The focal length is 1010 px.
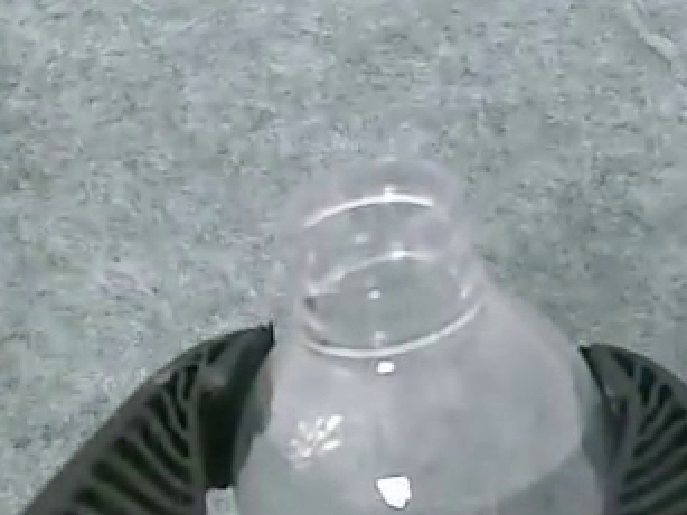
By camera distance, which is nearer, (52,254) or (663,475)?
(663,475)

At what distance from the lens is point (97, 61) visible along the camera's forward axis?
0.955 ft

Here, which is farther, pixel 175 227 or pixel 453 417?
pixel 175 227

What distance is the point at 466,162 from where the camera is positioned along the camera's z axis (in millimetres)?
265

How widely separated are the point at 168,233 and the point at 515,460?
164 millimetres

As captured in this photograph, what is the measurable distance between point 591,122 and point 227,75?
10.2 cm

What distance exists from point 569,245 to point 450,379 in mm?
142

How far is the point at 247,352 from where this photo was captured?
0.424 ft

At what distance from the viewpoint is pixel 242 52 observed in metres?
0.288

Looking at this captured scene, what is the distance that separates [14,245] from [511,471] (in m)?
0.184

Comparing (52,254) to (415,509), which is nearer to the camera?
(415,509)

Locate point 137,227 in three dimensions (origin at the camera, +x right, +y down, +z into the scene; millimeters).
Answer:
(-52, -8, 265)

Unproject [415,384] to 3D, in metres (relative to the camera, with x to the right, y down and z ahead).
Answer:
(0.008, 0.015, 0.118)

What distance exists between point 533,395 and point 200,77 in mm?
190

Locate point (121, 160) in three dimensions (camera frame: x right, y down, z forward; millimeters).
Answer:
(-58, -26, 275)

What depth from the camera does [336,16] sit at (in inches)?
11.46

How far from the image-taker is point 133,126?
0.919ft

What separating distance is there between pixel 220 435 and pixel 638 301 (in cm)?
14.9

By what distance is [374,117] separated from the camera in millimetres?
274

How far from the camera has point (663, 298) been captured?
0.795 ft

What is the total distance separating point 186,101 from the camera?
0.282m
